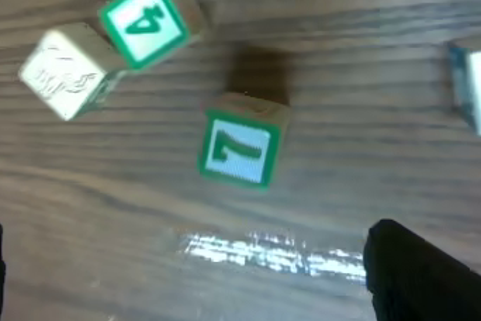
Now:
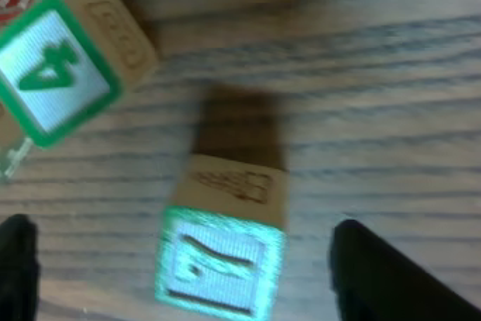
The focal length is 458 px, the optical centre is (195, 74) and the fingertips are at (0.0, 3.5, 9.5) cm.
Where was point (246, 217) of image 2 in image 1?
[259, 121]
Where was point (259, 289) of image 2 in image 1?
[264, 167]
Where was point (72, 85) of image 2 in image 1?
[158, 31]
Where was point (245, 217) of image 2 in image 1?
[258, 121]
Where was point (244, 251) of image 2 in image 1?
[256, 141]
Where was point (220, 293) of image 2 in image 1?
[239, 169]
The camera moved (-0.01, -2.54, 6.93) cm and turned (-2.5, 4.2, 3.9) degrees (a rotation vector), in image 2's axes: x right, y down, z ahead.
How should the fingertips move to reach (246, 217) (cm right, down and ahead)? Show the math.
In image 1: (259, 121)
Lens distortion: small
Corrected for the turn = (259, 121) rotated by (2.5, -4.2, -3.9) degrees = (227, 97)
Parallax in y = 97 - 217 = -120 px
Pixels from centre = 97 - 74 = 23 px
Depth = (focal length * move down - pixels from centre * move ahead) / parallax = (458 * (-2.54) - 23 * 6.93) / (-120) = (-1163.32 - 159.39) / (-120) = -1322.71 / (-120) = 11.0 cm
Right of the camera = (x - centre x) * depth / focal length = (246 - 195) * 11.0 / 458 = 1.2 cm
Down from the camera = (y - centre y) * depth / focal length = (217 - 74) * 11.0 / 458 = 3.4 cm
From the fingertips = (right, down, depth) - fingertips = (1.2, 3.4, 11.0) - (0.0, 3.5, 9.5) = (1.2, -0.1, 1.5) cm
Between the fingers? maybe
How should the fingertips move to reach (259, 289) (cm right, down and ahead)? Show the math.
In image 1: (264, 167)
Lens distortion: small
Corrected for the turn = (264, 167) rotated by (2.5, -4.2, -3.9) degrees = (235, 142)
Parallax in y = 142 - 289 = -147 px
Pixels from centre = 142 - 74 = 68 px
Depth = (focal length * move down - pixels from centre * move ahead) / parallax = (458 * (-2.54) - 68 * 6.93) / (-147) = (-1163.32 - 471.24) / (-147) = -1634.56 / (-147) = 11.1 cm
Right of the camera = (x - centre x) * depth / focal length = (259 - 195) * 11.1 / 458 = 1.6 cm
Down from the camera = (y - centre y) * depth / focal length = (289 - 74) * 11.1 / 458 = 5.2 cm
From the fingertips = (right, down, depth) - fingertips = (1.6, 5.2, 11.1) - (0.0, 3.5, 9.5) = (1.6, 1.7, 1.6) cm
Between the fingers? no
